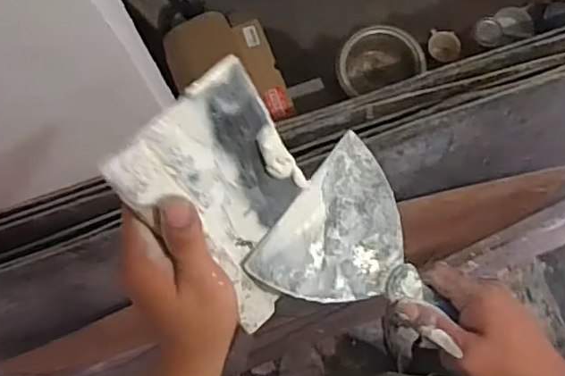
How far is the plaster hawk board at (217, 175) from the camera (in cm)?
42.1
